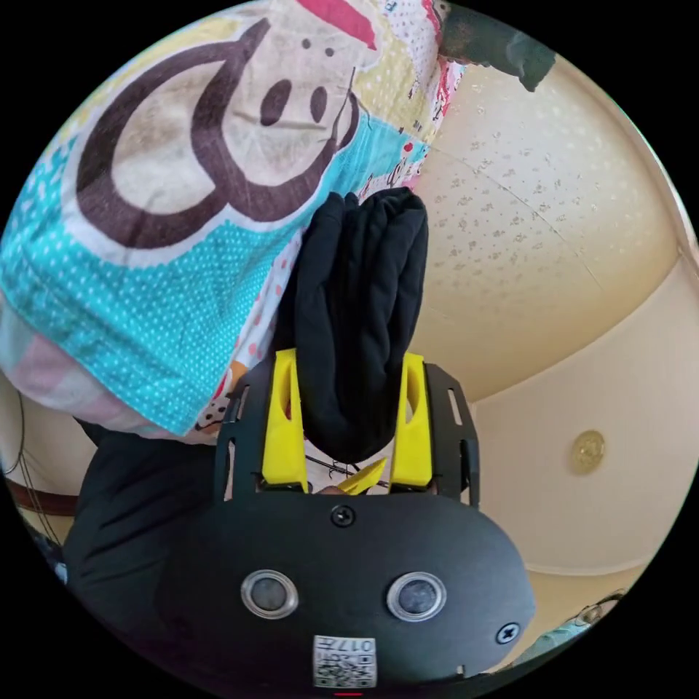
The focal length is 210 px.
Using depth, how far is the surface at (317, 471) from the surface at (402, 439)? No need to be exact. 185 cm
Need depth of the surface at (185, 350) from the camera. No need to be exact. 6 cm
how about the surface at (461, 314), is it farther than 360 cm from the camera No
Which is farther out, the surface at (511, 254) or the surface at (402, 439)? The surface at (511, 254)
